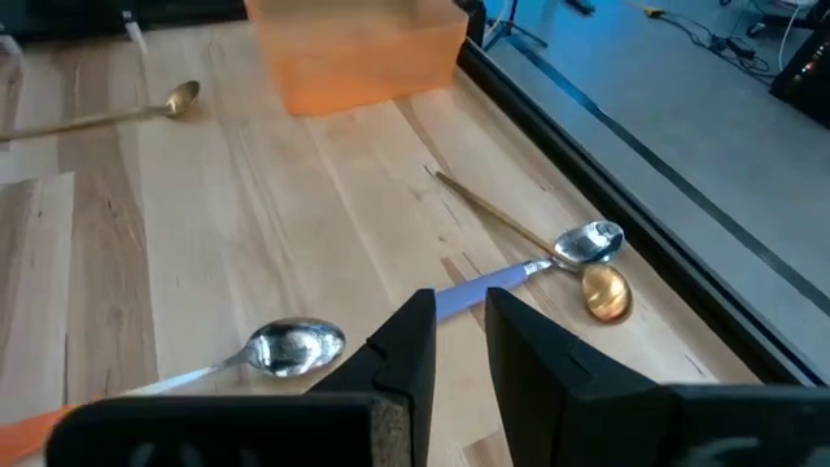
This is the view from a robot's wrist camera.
I want to point straight at the gold spoon at pixel (183, 95). In my camera view, up or down? -> Up
How far is the gold spoon at pixel (183, 95) displaced sideways from the gripper fingers? -> Left: 222 mm
Compute the distance along the gripper's forward axis from the finger tips to the gold spoon at pixel (183, 95). -> About 291 mm
